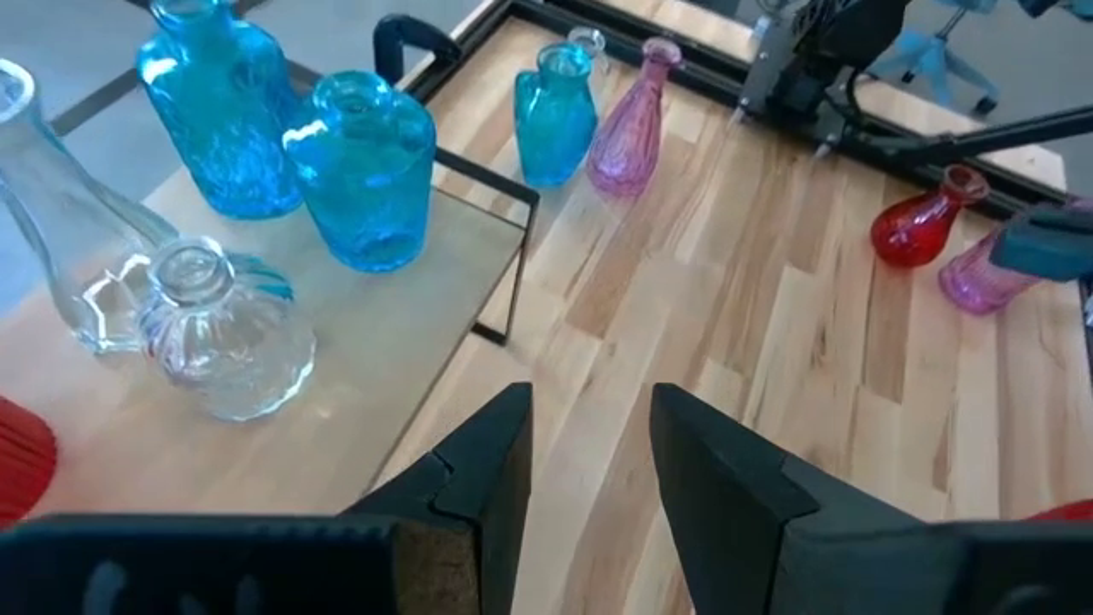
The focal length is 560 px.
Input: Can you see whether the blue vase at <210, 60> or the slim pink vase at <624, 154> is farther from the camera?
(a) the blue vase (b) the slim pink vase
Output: (b)
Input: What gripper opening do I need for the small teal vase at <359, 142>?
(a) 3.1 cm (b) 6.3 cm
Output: (b)
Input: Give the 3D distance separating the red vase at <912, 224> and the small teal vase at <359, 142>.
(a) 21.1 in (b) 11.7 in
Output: (a)
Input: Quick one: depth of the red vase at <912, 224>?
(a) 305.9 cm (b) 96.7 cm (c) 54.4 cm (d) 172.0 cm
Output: (c)
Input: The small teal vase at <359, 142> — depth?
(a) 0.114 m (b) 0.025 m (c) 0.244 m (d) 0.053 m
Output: (c)
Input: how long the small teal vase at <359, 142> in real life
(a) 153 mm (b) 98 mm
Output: (b)
